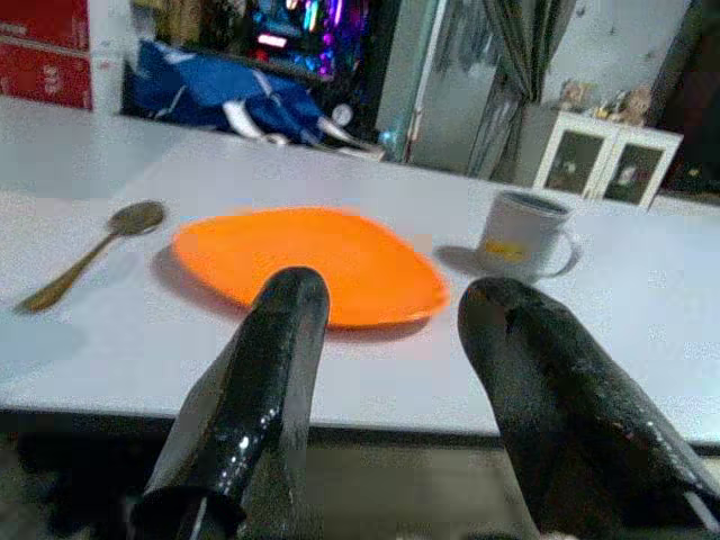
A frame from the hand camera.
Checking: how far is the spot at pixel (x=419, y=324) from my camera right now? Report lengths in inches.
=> 13.8 in
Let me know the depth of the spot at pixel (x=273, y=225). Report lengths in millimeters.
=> 455 mm
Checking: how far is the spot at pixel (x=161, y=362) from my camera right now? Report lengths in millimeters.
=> 260 mm
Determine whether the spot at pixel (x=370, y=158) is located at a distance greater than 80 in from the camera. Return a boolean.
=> False
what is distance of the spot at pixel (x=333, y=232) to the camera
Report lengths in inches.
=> 18.7 in
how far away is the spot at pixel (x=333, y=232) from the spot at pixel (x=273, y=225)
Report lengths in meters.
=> 0.062 m
